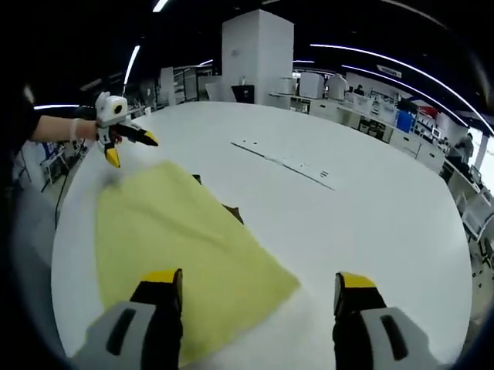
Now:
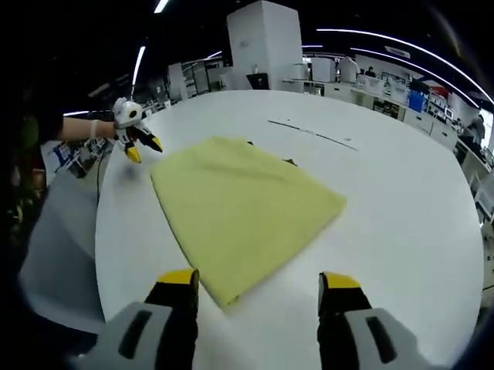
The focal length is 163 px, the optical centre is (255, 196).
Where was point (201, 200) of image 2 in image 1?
[126, 253]
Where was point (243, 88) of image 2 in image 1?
[228, 99]
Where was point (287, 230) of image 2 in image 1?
[205, 320]
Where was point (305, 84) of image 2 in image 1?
[292, 99]
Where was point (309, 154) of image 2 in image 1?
[267, 197]
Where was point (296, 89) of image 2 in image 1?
[282, 104]
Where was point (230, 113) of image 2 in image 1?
[197, 130]
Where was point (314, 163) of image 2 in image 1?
[269, 212]
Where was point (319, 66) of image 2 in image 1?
[308, 82]
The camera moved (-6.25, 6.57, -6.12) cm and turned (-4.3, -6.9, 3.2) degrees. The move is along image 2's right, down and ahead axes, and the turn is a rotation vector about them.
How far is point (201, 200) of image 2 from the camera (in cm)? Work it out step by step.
Same point in image 1: (126, 253)
Lens distortion: too large to triangulate
Estimated depth ≈ 24.1 cm
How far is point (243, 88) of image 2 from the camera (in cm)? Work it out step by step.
Same point in image 1: (228, 99)
Lens distortion: too large to triangulate
Estimated depth ≈ 276.4 cm
